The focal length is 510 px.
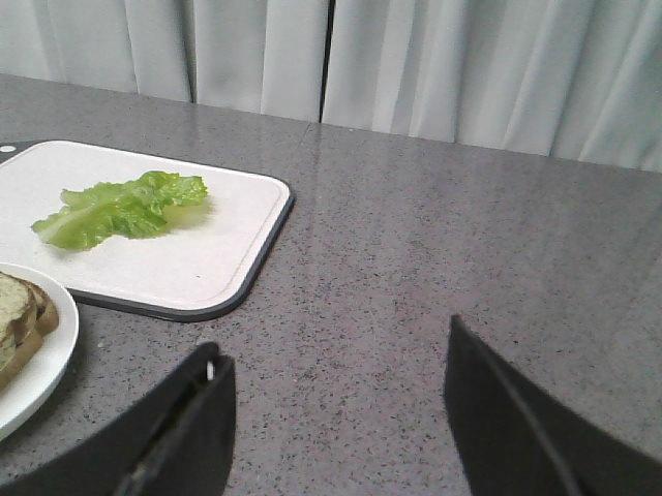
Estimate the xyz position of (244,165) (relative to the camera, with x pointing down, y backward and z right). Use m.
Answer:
(-0.084, -0.610, -0.100)

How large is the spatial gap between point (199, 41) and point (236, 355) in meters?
0.532

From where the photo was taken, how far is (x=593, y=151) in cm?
72.2

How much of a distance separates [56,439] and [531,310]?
1.187 ft

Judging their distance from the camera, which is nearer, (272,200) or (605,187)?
(272,200)

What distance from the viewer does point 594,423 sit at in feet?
1.128

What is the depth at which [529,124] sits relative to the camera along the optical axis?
0.712 m

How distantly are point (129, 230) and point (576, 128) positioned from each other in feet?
1.977

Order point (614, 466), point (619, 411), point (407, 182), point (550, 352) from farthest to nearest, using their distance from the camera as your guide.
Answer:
point (407, 182) > point (550, 352) > point (619, 411) > point (614, 466)

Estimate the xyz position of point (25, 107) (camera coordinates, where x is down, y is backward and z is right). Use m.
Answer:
(-0.169, -0.679, -0.399)

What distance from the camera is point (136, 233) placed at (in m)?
0.460

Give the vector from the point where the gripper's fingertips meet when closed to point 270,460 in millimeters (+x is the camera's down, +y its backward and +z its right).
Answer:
(98, -180, -36)

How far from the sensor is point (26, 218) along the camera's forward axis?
465 millimetres

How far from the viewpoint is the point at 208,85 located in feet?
2.501

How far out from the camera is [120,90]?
782 millimetres

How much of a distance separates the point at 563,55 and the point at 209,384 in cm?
69.7

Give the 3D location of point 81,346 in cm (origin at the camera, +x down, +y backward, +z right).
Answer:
(7.6, -35.3, -17.0)

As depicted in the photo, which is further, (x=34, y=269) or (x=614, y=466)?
(x=34, y=269)

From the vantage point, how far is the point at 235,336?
0.375m

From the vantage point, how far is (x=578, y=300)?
1.497 feet

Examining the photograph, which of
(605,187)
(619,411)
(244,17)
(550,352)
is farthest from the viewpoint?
(244,17)

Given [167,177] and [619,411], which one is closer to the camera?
[619,411]

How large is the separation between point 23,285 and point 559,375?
0.381m

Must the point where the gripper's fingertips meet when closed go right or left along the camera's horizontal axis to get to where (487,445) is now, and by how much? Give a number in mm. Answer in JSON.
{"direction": "right", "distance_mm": 25}

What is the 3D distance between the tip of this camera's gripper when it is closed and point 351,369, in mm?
251

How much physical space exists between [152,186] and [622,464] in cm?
48.8

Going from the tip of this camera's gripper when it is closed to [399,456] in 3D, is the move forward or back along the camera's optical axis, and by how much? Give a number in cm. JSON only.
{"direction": "forward", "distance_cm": 19.0}
